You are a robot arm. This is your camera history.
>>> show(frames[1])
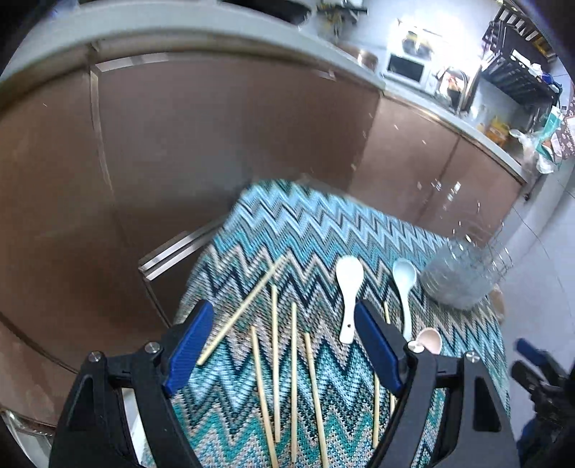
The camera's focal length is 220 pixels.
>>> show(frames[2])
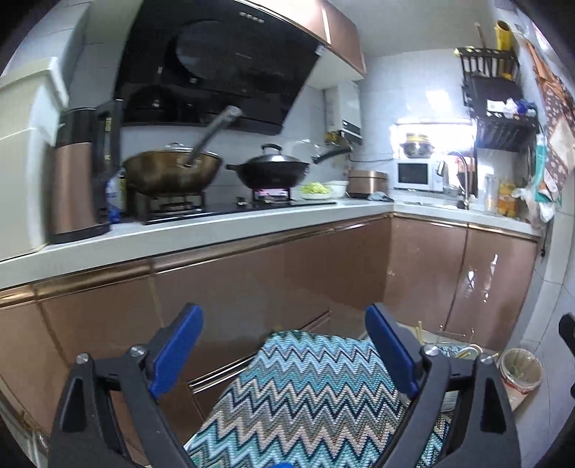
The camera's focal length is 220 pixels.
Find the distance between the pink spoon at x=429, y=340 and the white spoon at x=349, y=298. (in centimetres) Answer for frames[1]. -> 14.1 centimeters.
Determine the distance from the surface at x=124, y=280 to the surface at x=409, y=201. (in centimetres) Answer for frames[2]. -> 176.5 centimeters.
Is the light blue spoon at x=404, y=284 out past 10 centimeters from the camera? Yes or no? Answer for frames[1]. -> Yes.
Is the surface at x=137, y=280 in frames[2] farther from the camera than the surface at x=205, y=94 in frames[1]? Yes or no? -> Yes.
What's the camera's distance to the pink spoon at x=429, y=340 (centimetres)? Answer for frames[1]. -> 24.0 centimeters.
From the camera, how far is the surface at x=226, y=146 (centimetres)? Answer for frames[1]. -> 33.9 centimeters.
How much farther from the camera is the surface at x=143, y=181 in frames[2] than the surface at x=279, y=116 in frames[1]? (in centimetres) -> 10.4 centimeters.
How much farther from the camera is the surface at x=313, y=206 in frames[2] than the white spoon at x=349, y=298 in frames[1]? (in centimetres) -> 44.7 centimeters.
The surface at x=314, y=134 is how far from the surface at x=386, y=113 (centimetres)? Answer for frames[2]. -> 71.7 centimeters.
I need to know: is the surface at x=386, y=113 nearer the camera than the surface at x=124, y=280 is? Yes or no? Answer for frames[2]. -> No.
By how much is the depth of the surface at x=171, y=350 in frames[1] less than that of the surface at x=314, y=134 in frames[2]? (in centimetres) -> 134.6 centimeters.
